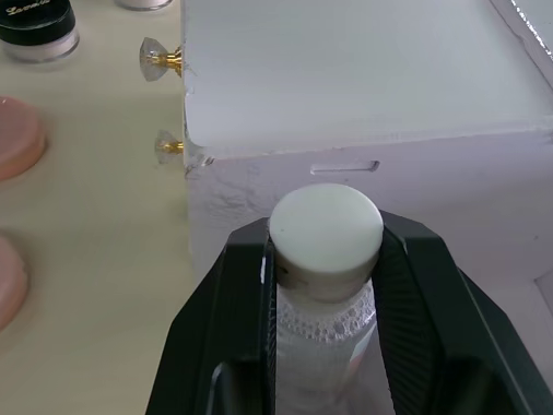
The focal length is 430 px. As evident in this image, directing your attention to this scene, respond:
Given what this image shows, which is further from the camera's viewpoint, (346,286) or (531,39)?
(531,39)

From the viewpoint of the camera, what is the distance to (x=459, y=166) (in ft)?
0.431

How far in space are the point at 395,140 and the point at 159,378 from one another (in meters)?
0.087

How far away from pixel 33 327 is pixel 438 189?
0.608 ft

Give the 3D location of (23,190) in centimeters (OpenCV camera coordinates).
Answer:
(-13.9, -0.9, 23.4)

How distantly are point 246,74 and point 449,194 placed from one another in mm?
79

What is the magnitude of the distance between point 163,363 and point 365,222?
1.79 inches

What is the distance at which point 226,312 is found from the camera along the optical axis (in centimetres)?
6.7

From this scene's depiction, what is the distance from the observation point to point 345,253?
0.082 metres

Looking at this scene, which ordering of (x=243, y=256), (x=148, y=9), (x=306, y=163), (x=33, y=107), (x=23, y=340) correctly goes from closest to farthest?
(x=243, y=256) < (x=306, y=163) < (x=23, y=340) < (x=33, y=107) < (x=148, y=9)

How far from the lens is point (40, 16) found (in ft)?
0.919

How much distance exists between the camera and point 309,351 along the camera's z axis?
111 millimetres

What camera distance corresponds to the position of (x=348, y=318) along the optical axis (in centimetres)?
10.2

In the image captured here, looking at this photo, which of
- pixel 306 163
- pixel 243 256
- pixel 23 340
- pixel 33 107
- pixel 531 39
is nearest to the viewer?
pixel 243 256

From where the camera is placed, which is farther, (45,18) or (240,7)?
(45,18)

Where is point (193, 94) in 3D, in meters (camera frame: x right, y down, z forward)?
(-0.024, -0.033, 0.125)

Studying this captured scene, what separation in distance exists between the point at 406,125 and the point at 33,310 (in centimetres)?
18.5

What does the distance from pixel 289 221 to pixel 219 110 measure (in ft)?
0.165

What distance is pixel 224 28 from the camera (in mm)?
145

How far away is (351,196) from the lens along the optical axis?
0.089 meters

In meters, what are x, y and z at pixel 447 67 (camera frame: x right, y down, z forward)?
(0.059, -0.048, 0.144)

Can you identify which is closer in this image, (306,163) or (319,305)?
(319,305)

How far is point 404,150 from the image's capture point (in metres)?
0.121
